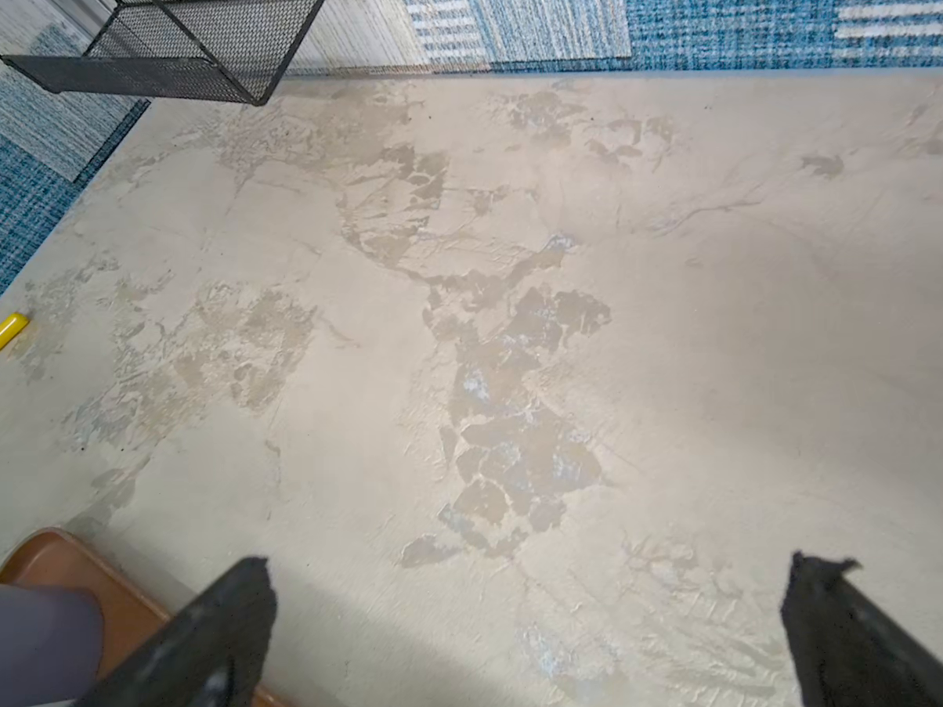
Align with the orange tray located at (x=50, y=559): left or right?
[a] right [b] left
b
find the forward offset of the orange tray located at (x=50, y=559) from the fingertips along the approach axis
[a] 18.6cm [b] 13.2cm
a
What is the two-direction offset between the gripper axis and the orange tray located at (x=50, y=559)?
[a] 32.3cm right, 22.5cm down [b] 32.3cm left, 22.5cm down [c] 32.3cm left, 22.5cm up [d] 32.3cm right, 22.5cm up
b
